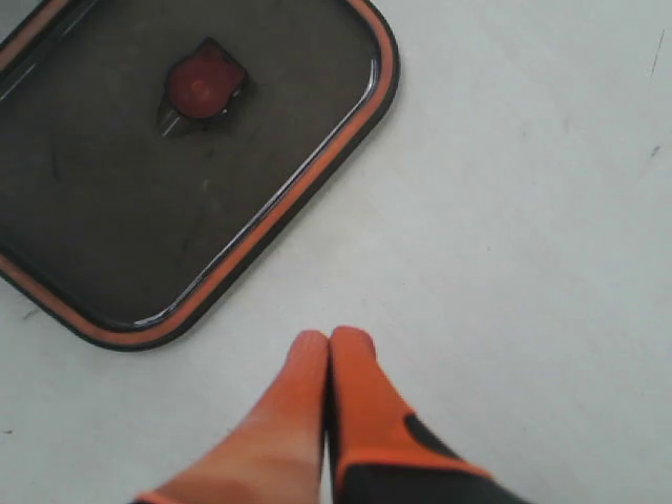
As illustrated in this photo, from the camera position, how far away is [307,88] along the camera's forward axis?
0.273m

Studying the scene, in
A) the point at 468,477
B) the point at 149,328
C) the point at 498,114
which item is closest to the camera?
the point at 468,477

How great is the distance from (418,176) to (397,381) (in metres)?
0.116

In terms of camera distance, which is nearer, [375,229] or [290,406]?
[290,406]

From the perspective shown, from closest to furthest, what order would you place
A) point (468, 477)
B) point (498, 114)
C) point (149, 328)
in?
point (468, 477)
point (149, 328)
point (498, 114)

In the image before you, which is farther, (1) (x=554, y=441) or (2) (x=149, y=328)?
(1) (x=554, y=441)

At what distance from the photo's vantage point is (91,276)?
26.2 cm

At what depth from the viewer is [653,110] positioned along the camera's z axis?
30.6 centimetres

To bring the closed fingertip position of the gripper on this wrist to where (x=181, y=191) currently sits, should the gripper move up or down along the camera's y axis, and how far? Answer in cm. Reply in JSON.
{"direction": "up", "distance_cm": 5.1}

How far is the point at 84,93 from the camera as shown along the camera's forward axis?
25.8cm

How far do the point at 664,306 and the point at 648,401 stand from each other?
0.059m

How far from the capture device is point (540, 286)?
0.302 metres

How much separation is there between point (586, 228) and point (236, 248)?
0.202 m

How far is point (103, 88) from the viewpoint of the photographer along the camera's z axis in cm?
25.9

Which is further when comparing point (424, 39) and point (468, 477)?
point (424, 39)

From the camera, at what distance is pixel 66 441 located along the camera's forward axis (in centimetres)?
26.6

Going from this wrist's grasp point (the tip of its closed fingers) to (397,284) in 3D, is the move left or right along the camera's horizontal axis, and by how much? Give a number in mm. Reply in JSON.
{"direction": "right", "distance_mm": 36}

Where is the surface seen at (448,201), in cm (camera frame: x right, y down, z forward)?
(6.5, -1.6, 29.2)

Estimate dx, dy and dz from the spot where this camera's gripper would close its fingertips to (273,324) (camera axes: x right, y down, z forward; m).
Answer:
(-0.032, 0.020, 0.160)

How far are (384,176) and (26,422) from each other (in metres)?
0.223

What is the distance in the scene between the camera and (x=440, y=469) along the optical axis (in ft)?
0.219

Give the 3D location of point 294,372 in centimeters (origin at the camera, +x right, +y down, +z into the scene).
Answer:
(-0.7, 2.6, 9.4)

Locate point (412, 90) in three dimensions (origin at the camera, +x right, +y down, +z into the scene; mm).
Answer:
(43, -76, 285)

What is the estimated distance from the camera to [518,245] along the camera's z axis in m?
0.299

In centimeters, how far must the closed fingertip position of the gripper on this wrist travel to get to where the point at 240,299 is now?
16.4

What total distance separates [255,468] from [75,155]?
236 mm

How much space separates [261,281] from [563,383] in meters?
0.187
